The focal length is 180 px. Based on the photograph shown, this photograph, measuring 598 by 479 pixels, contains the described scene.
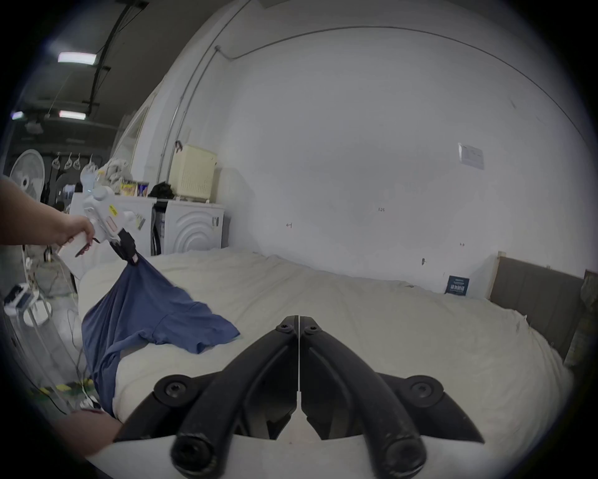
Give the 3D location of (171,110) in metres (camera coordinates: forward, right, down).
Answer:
(1.300, -1.456, -1.470)

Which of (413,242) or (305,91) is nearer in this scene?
(413,242)

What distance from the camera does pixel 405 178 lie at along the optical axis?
97.5 cm

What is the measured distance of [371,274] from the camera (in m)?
1.090

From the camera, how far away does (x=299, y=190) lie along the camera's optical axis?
4.200 ft

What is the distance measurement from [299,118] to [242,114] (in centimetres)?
72.2

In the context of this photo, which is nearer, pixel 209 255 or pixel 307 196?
pixel 209 255

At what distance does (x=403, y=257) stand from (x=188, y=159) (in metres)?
1.797

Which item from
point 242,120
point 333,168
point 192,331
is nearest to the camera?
point 192,331

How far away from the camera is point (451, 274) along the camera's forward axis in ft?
2.836

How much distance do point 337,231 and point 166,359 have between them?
1.119 meters

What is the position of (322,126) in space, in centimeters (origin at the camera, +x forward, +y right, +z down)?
(117.6, 17.9, -87.0)

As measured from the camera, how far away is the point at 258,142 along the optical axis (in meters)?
1.420

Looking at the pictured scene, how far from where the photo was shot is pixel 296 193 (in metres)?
1.291

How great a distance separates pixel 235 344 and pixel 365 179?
44.89 inches

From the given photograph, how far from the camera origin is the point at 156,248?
94.1 centimetres

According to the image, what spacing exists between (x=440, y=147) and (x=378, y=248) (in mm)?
854

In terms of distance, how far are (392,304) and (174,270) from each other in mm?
989

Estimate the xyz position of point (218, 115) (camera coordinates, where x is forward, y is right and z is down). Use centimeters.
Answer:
(165.4, -97.2, -150.0)

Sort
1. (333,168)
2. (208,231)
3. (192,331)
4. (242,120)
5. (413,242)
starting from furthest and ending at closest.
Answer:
(242,120) > (208,231) > (333,168) > (413,242) > (192,331)

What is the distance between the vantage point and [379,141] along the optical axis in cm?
102.2

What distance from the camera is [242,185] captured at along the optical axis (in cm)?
150.6

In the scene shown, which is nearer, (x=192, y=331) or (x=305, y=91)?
(x=192, y=331)
